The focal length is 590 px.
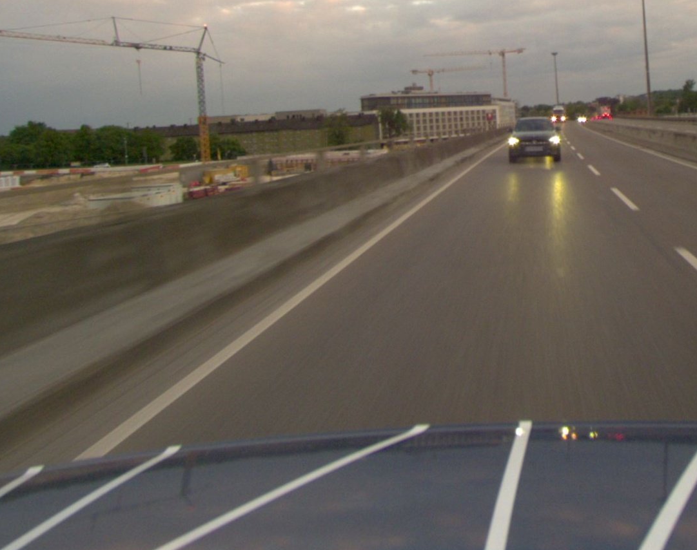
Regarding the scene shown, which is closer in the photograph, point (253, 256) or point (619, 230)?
point (253, 256)

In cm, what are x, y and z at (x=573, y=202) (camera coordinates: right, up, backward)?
(428, 125, -1095)

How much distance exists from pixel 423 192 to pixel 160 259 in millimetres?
8418

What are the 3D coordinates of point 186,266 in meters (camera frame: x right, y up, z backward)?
(-1.46, 0.12, -6.42)

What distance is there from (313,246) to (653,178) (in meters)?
10.2

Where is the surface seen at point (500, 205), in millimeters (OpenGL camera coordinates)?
(2863, 1240, -11276)

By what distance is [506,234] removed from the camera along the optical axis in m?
8.44

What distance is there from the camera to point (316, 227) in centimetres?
917

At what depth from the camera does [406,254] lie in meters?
7.80

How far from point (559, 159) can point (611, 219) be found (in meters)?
12.5

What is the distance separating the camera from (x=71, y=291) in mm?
5162

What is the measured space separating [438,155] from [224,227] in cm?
1330

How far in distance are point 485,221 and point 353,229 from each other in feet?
7.28

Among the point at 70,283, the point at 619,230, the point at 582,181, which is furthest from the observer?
the point at 582,181

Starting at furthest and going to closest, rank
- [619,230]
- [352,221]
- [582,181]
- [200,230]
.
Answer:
1. [582,181]
2. [352,221]
3. [619,230]
4. [200,230]

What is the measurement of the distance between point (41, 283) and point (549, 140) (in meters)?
18.0

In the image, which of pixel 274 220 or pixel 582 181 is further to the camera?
pixel 582 181

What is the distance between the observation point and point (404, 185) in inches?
548

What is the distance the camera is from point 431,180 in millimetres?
14707

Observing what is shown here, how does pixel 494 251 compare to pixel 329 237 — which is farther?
pixel 329 237

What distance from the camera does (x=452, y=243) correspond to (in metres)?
8.18

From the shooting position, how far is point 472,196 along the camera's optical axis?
41.9 feet

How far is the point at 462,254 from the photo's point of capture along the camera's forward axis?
295 inches
